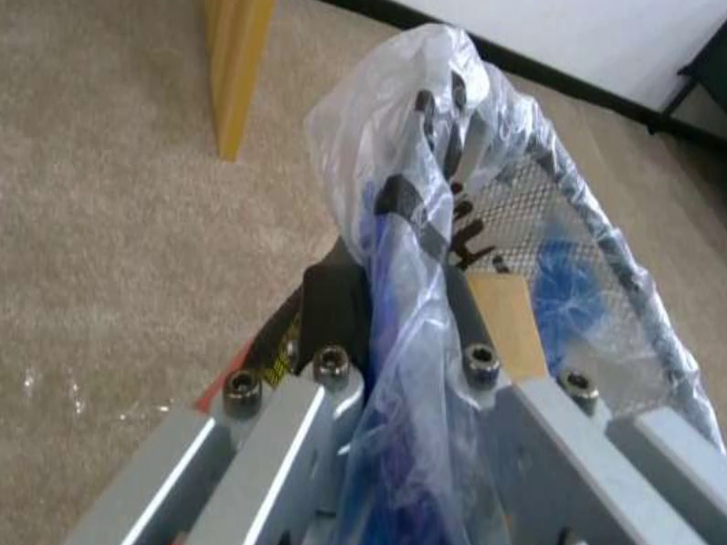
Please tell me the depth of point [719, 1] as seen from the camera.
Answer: The depth of point [719, 1] is 1.428 m.
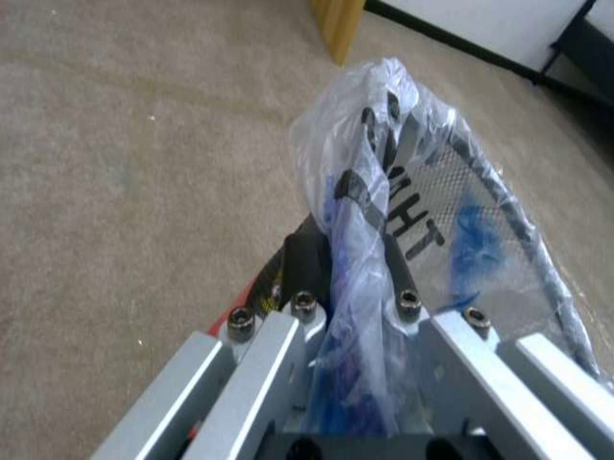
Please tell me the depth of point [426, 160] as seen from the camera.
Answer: The depth of point [426, 160] is 0.183 m.
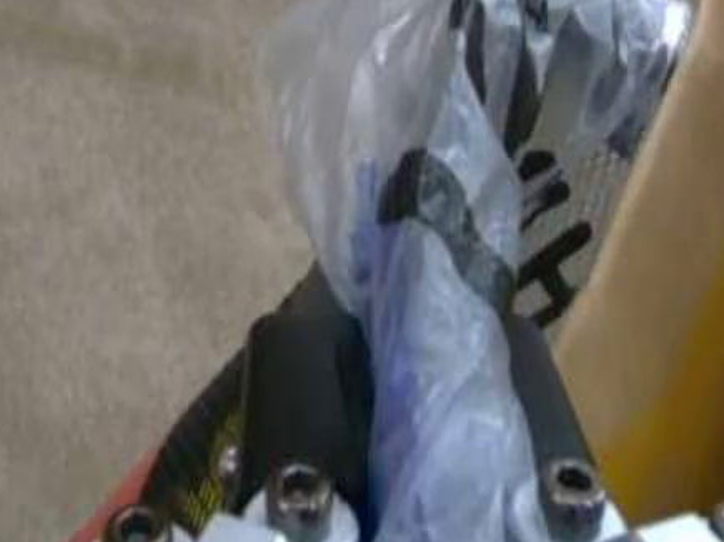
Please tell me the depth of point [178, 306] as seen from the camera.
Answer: The depth of point [178, 306] is 0.657 m.
